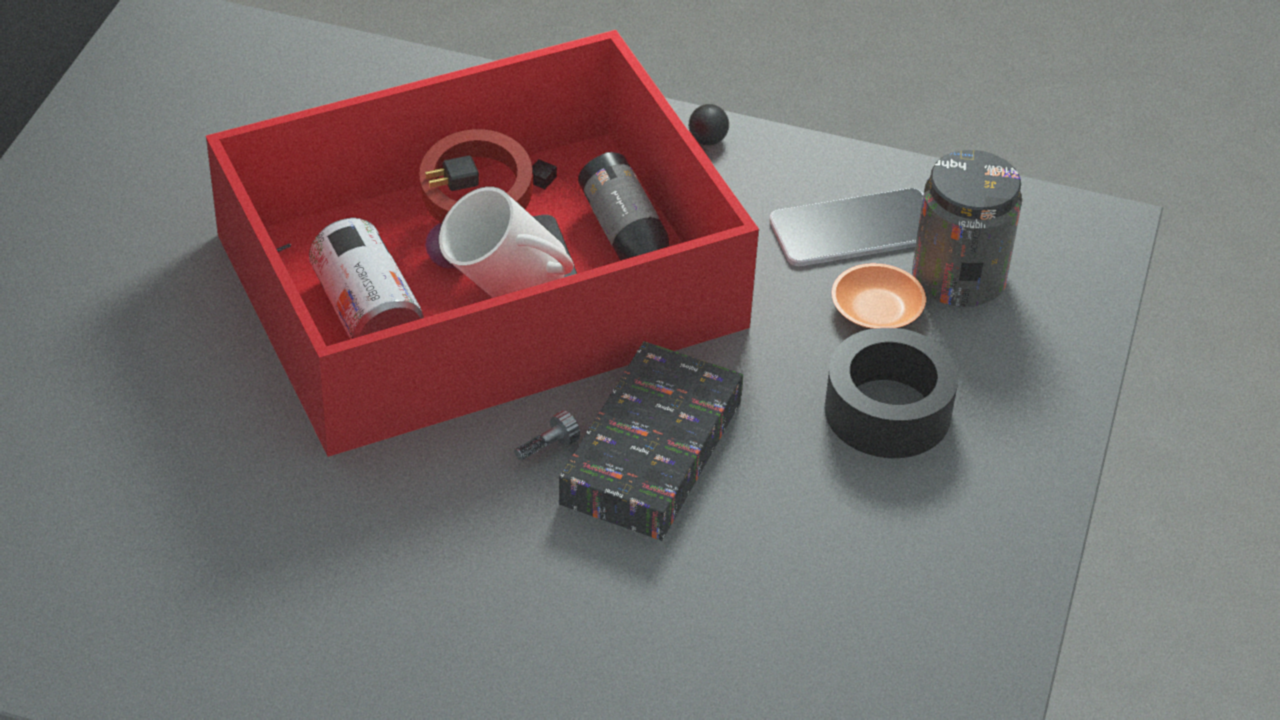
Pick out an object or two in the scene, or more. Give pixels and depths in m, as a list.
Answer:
- bolt [558,432]: 2.084 m

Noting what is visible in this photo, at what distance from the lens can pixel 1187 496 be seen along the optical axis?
3.36m

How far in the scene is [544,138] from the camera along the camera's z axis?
7.715ft

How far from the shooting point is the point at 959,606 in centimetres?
199.0

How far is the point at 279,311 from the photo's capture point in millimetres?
2096

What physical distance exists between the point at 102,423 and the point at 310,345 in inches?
8.54

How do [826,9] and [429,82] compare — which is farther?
[826,9]

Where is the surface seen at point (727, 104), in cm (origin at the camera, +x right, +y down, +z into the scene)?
(13.9, -40.6, 391.3)

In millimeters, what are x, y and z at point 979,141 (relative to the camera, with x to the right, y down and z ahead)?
(534, -344, 3870)

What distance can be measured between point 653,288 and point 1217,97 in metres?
2.10

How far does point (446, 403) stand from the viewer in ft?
6.89

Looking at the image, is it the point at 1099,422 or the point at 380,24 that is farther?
the point at 380,24

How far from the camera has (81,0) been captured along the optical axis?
242.3 centimetres

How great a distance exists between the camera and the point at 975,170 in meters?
2.18

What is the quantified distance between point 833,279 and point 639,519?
359 mm

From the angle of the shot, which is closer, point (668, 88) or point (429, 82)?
point (429, 82)

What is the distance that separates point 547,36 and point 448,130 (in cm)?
175.7

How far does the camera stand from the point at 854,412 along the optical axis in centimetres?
207.9
